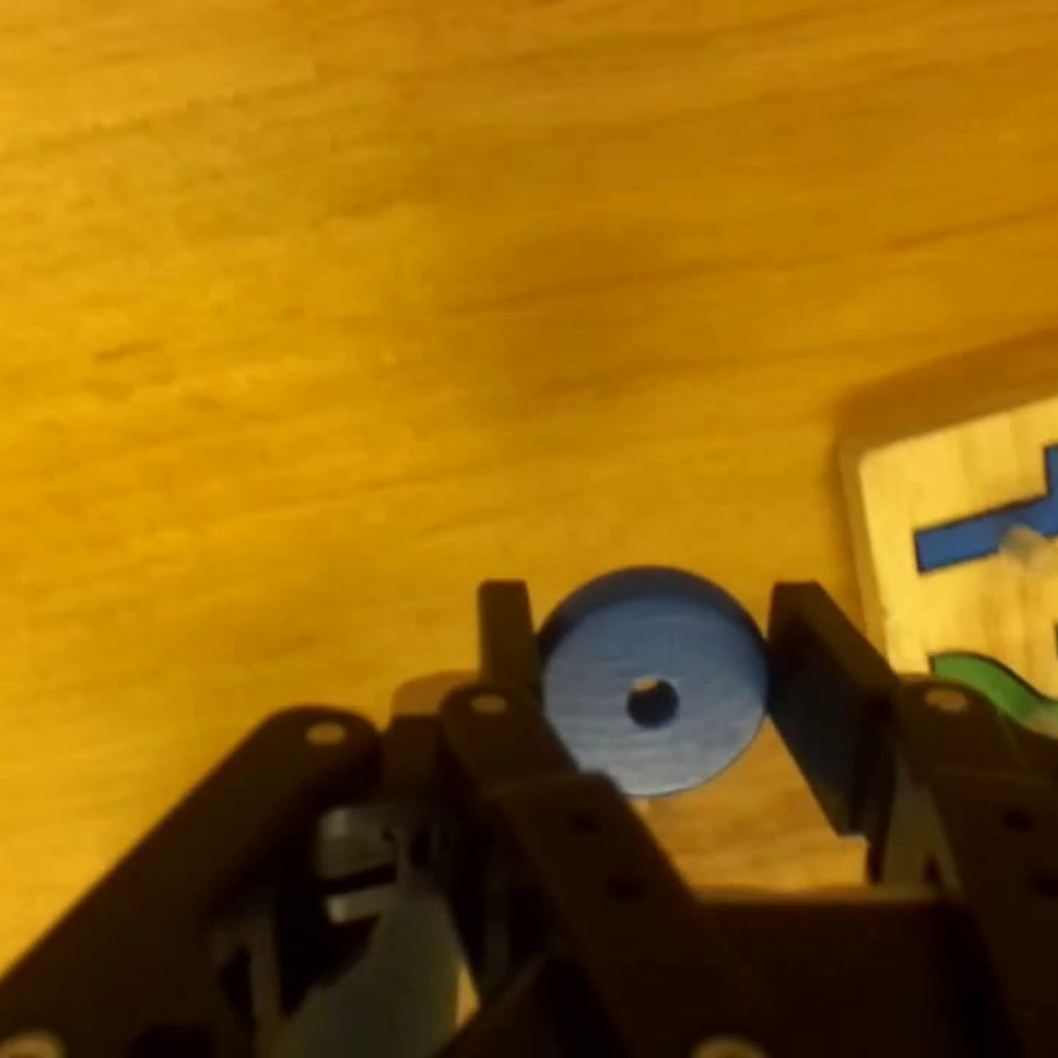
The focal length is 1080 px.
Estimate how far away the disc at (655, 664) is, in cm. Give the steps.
Actual span: about 3.3 cm
Endpoints: (655, 567), (655, 797)
Apparent span = 797 - 567 = 230 px
Depth = focal length * actual span / apparent span = 1080 * 3.3 / 230 = 15.5 cm
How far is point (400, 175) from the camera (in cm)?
18.9
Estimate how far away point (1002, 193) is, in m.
0.195
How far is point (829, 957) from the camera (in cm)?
8.9
